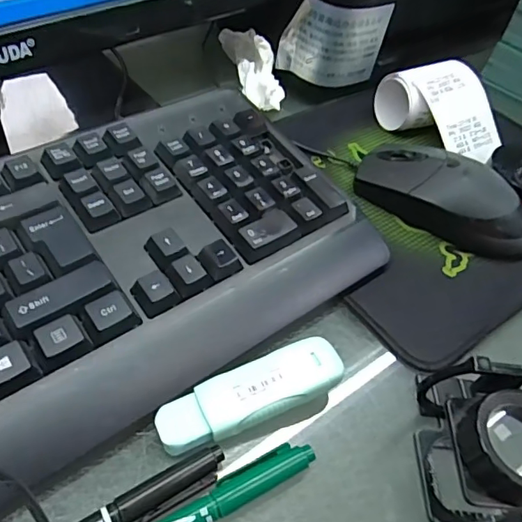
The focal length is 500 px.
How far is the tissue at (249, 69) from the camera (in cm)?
40.0
